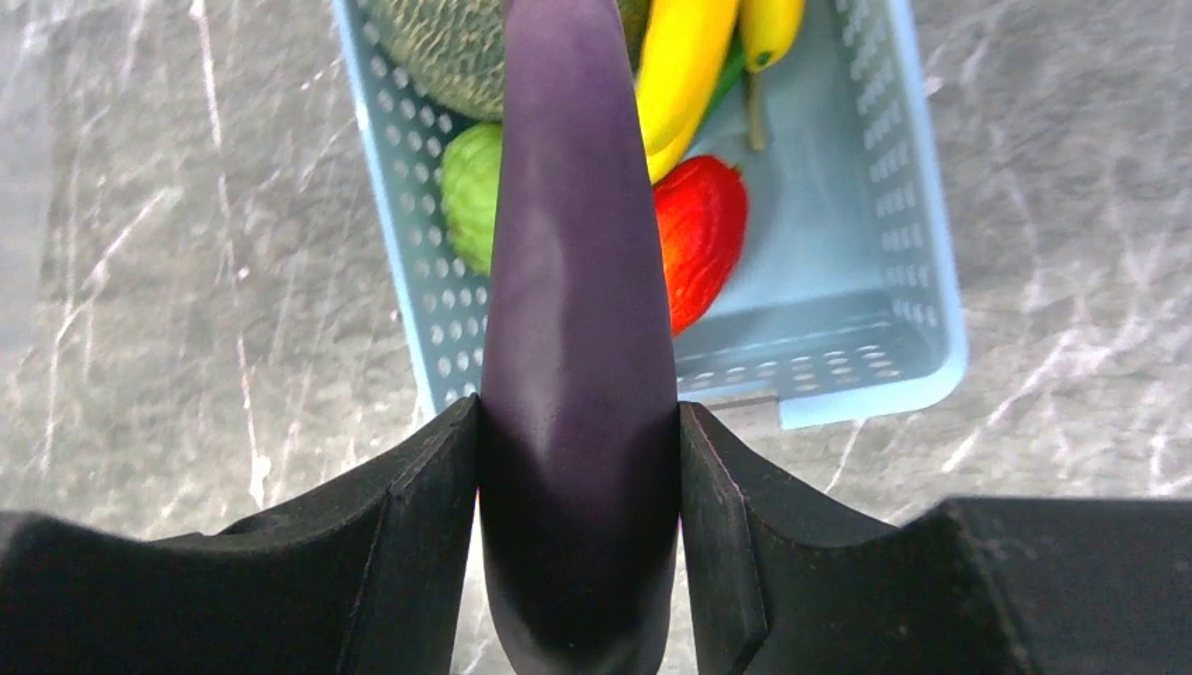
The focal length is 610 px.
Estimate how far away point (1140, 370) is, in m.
0.265
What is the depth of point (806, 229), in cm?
29.4
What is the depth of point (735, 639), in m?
0.076
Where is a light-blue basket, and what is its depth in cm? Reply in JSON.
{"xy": [830, 331], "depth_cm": 29.6}
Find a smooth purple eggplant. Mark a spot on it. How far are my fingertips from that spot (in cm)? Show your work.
Where the fingertips would meet: pixel (583, 411), depth ≈ 14.9 cm
Smooth purple eggplant: pixel (577, 467), depth ≈ 12.4 cm
Ahead = object depth - fingertip depth = 12.4 - 14.9 = -2.5 cm
Right of the fingertips ≈ 0.0 cm
Down from the fingertips ≈ 0.8 cm
Distance = √(ahead² + right² + down²) = √((-2.5)² + 0.0² + 0.8²) = 2.6 cm
